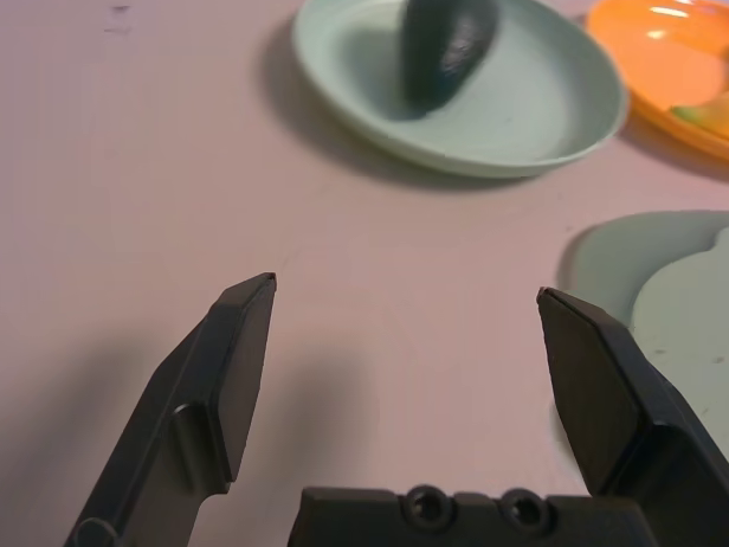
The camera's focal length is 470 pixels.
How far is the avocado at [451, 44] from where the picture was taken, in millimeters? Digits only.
248
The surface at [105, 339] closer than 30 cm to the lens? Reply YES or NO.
YES
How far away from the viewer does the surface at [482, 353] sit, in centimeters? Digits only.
19.7
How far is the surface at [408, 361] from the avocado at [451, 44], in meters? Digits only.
0.171
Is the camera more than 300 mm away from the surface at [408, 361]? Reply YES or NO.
NO
